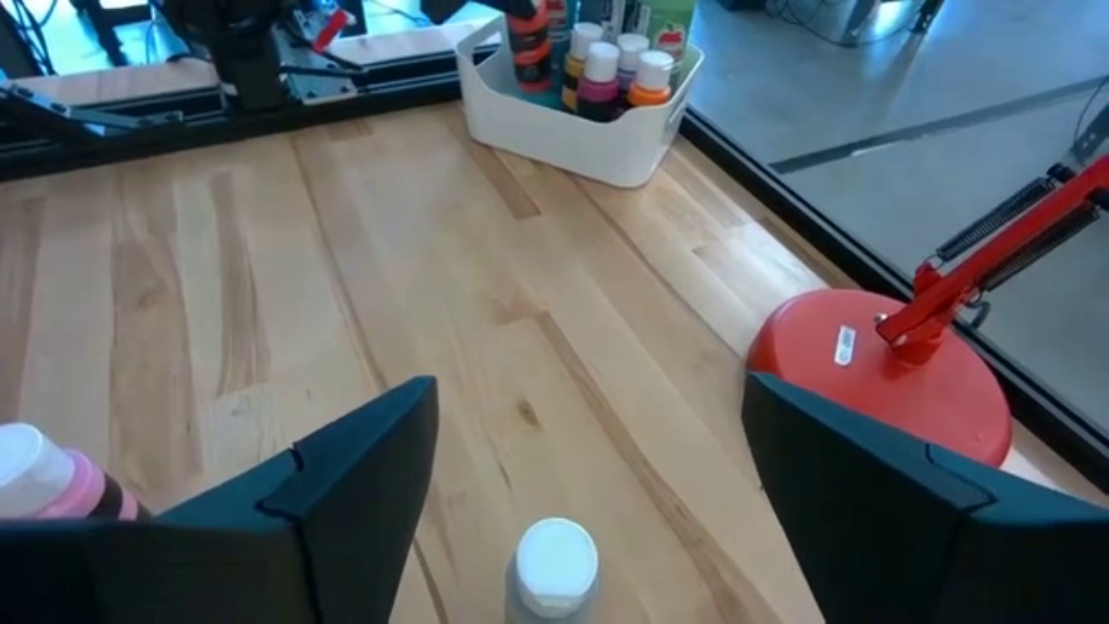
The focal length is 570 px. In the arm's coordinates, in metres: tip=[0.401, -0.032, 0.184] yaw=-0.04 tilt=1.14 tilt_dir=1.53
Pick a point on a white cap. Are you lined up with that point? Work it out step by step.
White cap: at (557, 552)
Where the gripper would land if lowered vertically: (583, 578)
Gap right in the picture ≈ -0.008 m
Gap up in the picture ≈ 0.008 m
Picture right, in the arm's axes = (cos(yaw), sin(yaw)) = (cos(-0.04), sin(-0.04)) = (0.999, -0.040)
Picture up, in the arm's axes = (-sin(yaw), cos(yaw)) = (0.040, 0.999)
Move = gap right × picture right + gap up × picture up = -0.008 × (0.999, -0.040) + 0.008 × (0.040, 0.999) = (-0.008, 0.008) m
Goal = tip + move = (0.401, -0.032) + (-0.008, 0.008) = (0.393, -0.024) m
Length of the move = √((-0.008)² + 0.008²) = 0.011 m
Lined up (within 0.02 m)? 0.011 < 0.02, so yes
